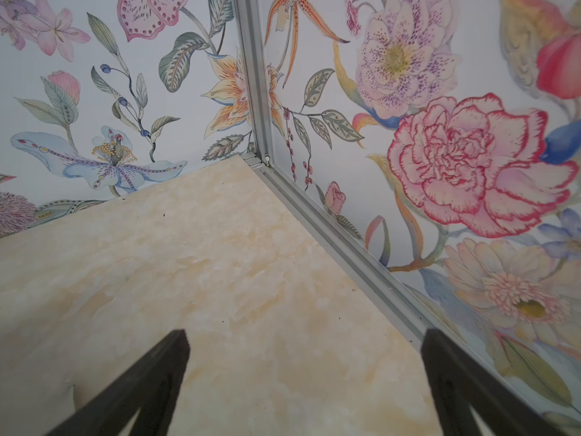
[request] From this vantage point, how far off is the point at (135, 323) (centimeters)? Tell me briefly.
[reply] Depth: 30.6 cm.
[request] What depth would a depth sensor at the camera report for the point at (547, 306) (centimeters)? Tell me briefly.
[reply] Estimated at 21.9 cm.
[request] What depth would a depth sensor at the camera report for the point at (124, 35) (centimeters)? Tell me briefly.
[reply] 38.8 cm or so.
[request] Which one is closer up, the point at (265, 408) or the point at (69, 147)? Answer in a sentence.
[reply] The point at (265, 408) is nearer.
[request] Tell me the distance between the camera and the point at (210, 402). (Unit: centimeters) Tell me briefly.
[reply] Somewhere near 24.6 cm.
[request] The point at (265, 408) from the point at (391, 234), distance (centimeters)? Answer in a sentence.
[reply] It comes to 25.9 cm.
[request] Let me know the depth of the point at (391, 234). (Unit: centimeters) Answer in a sentence.
[reply] It's about 36.0 cm away.
